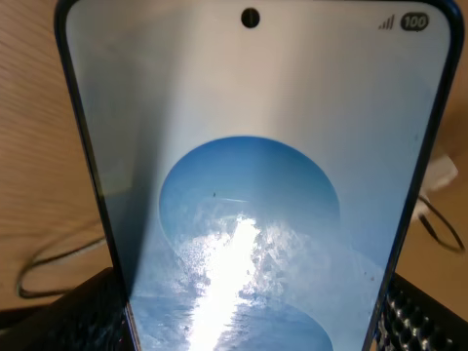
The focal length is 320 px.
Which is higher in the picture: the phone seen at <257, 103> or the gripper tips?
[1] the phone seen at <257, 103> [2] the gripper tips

1

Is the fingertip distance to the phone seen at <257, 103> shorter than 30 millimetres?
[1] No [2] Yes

1

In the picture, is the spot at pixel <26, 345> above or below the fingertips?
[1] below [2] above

1

